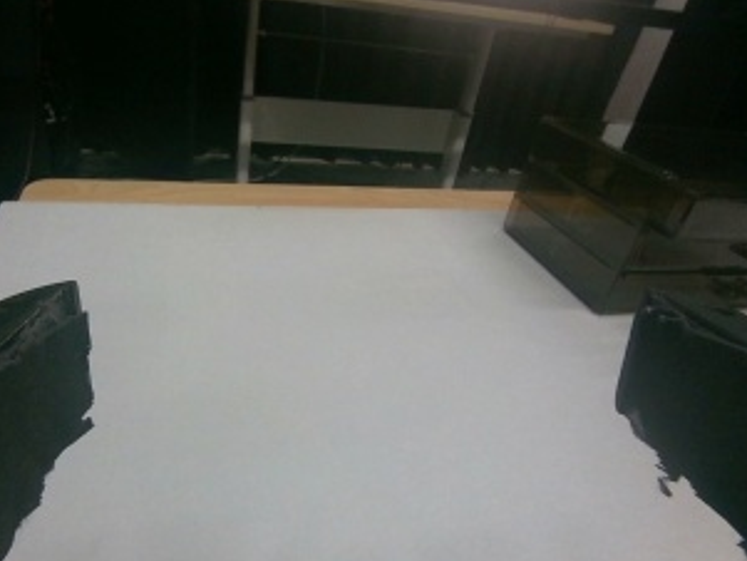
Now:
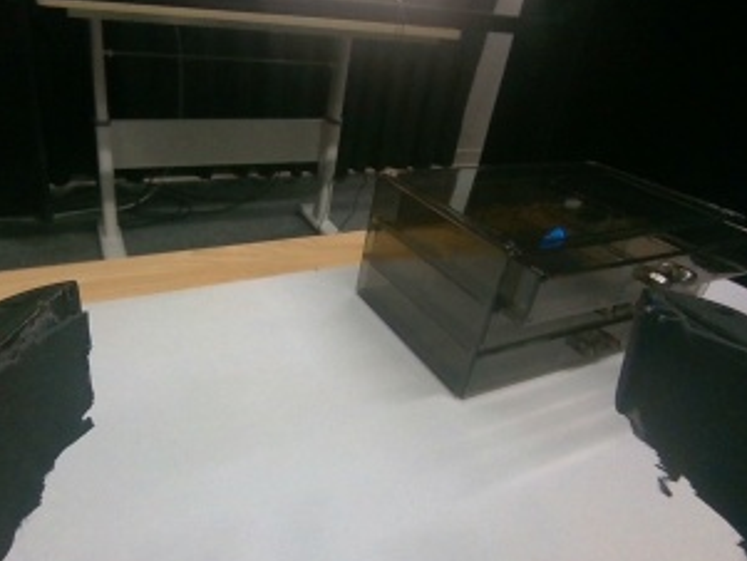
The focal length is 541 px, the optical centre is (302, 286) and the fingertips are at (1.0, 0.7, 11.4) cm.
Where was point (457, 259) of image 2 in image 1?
[610, 189]
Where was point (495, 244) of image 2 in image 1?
[651, 170]
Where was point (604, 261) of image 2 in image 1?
out of view
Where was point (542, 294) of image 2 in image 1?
[695, 214]
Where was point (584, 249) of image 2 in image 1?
[742, 185]
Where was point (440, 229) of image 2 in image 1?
[594, 167]
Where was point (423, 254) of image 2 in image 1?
[576, 186]
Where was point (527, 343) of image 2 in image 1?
[670, 274]
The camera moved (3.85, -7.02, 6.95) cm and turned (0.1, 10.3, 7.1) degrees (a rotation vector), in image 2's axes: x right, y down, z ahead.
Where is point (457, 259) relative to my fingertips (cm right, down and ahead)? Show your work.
Match in image 1: (610, 189)
Lens distortion: small
Without the rotation = (610, 189) rotated by (-0.1, -10.3, -7.1) degrees = (479, 169)
Shift in y = 169 - 259 = -90 px
Pixels from centre = 169 - 286 = -117 px
Depth = (focal length · move down - pixels from centre · move ahead) / shift = (541 · (-7.02) - (-117) · 6.95) / (-90) = (-3797.82 - (-813.15)) / (-90) = -2984.67 / (-90) = 33.2 cm
Right of the camera = (x - centre x) · depth / focal length = (457 - 302) · 33.2 / 541 = 9.5 cm
Down from the camera = (y - centre y) · depth / focal length = (259 - 286) · 33.2 / 541 = -1.7 cm
From the fingertips = (right, down, depth) - fingertips = (9.5, -1.7, 33.2) - (1.0, 0.7, 11.4) = (8.5, -2.4, 21.8) cm
Is that point where the fingertips would close? no
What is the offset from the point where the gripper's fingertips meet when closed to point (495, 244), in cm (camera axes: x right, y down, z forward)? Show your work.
Match in image 1: (651, 170)
Lens distortion: small
Without the rotation = (651, 170) rotated by (-0.1, -10.3, -7.1) degrees = (512, 148)
Shift in y = 148 - 244 = -96 px
Pixels from centre = 148 - 286 = -138 px
Depth = (focal length · move down - pixels from centre · move ahead) / shift = (541 · (-7.02) - (-138) · 6.95) / (-96) = (-3797.82 - (-959.1)) / (-96) = -2838.72 / (-96) = 29.6 cm
Right of the camera = (x - centre x) · depth / focal length = (495 - 302) · 29.6 / 541 = 10.6 cm
Down from the camera = (y - centre y) · depth / focal length = (244 - 286) · 29.6 / 541 = -2.3 cm
From the fingertips = (right, down, depth) - fingertips = (10.6, -2.3, 29.6) - (1.0, 0.7, 11.4) = (9.6, -3.0, 18.2) cm
Is that point where the fingertips would close? no
